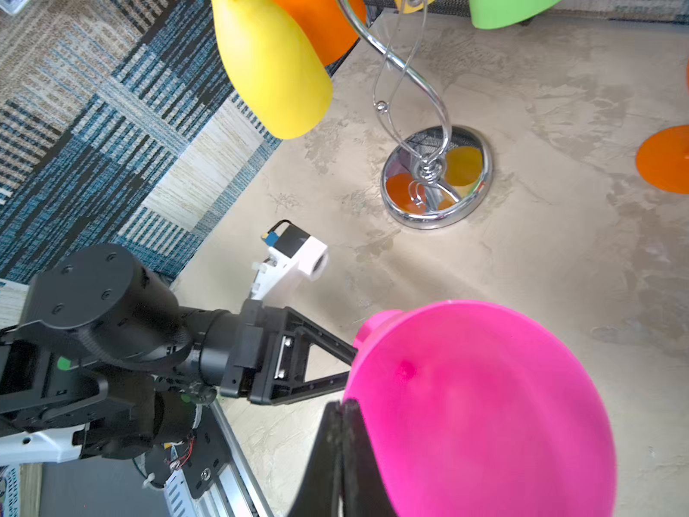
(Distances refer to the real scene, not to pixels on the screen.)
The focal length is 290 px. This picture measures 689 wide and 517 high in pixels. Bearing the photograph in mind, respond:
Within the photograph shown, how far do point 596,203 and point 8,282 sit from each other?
2.817ft

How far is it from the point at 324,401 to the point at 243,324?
200 mm

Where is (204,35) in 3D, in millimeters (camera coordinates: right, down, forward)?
(-240, -355, 489)

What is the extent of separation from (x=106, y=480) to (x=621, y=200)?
2.615 feet

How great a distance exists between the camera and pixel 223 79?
0.539m

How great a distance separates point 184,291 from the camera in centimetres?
56.4

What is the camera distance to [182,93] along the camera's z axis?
0.509 meters

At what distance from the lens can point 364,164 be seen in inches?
18.86

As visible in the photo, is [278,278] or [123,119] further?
[123,119]

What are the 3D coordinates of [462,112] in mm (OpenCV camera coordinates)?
(175, -201, 431)

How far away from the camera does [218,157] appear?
23.82 inches

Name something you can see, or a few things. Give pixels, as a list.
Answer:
- pink wine glass (482, 403)

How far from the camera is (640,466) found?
0.237 metres

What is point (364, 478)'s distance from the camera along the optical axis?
0.213ft

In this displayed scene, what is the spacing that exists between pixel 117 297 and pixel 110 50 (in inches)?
17.90

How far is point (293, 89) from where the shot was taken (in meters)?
0.254

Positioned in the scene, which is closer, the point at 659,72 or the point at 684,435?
the point at 684,435

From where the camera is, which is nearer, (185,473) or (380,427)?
(380,427)
